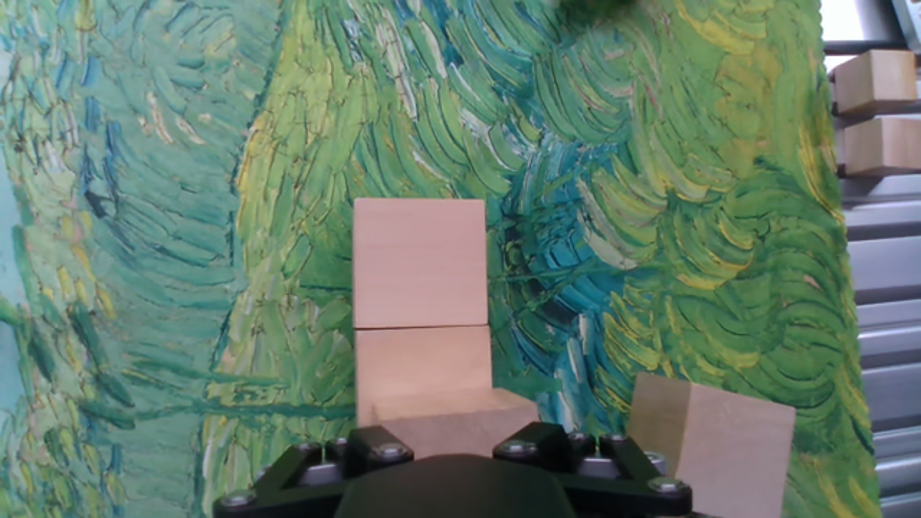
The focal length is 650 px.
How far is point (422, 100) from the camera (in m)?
0.360
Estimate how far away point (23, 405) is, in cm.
30.9
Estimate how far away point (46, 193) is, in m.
0.319
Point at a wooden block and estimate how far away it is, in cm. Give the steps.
Pixel: (420, 236)
Endpoints: (353, 264), (485, 261)
Size in the image = √((485 - 353)² + (264 - 261)²) = 132 px
True size ≈ 6.1 cm
Distance from the camera = focal length · true size / size in the image = 650 · 6.1 / 132 = 30.0 cm
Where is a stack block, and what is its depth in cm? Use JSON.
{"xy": [429, 397], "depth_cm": 28.6}
